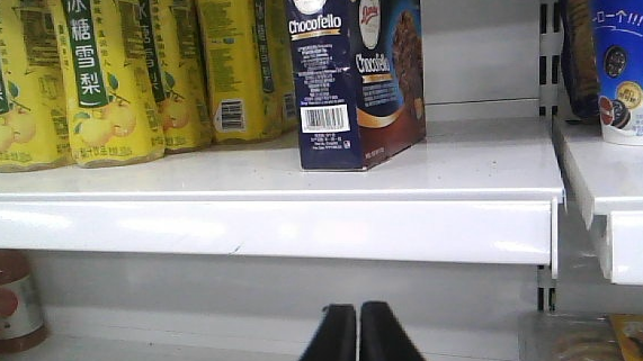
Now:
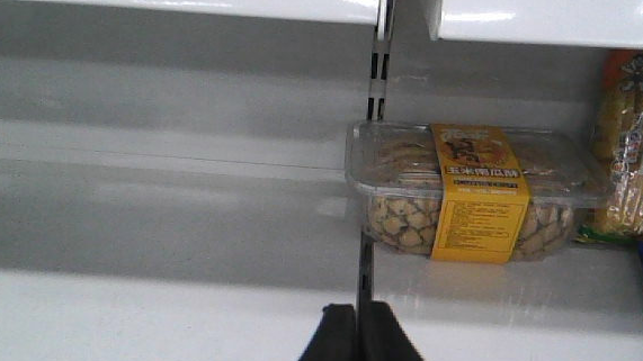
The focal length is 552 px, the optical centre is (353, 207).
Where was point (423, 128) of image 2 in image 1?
[602, 320]
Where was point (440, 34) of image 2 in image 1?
[614, 280]
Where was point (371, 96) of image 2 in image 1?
[540, 286]
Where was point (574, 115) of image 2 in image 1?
out of view
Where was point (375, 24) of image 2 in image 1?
[548, 266]
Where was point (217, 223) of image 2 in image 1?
out of view
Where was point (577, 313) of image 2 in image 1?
out of view
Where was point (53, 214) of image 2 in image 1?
out of view
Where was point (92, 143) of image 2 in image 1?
[281, 334]
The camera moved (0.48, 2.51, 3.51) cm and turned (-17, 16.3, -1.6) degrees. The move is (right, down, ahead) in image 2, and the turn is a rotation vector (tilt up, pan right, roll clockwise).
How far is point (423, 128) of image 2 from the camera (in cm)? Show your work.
Match in image 1: (602, 320)
Lens distortion: small
Corrected for the turn = (602, 320) rotated by (17, -16.3, 1.6) degrees = (426, 155)
Disparity in y = 155 - 128 = 27 px
Pixels from centre = 155 - 207 = -52 px
Depth = (focal length * move down - pixels from centre * move ahead) / disparity = (552 * 2.51 - (-52) * 3.51) / 27 = (1385.52 - (-182.52)) / 27 = 1568.04 / 27 = 58.1 cm
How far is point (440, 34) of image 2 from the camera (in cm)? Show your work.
Match in image 1: (614, 280)
Lens distortion: small
Corrected for the turn = (614, 280) rotated by (17, -16.3, 1.6) degrees = (440, 119)
Disparity in y = 119 - 34 = 85 px
Pixels from centre = 119 - 207 = -88 px
Depth = (focal length * move down - pixels from centre * move ahead) / disparity = (552 * 2.51 - (-88) * 3.51) / 85 = (1385.52 - (-308.88)) / 85 = 1694.4 / 85 = 19.9 cm
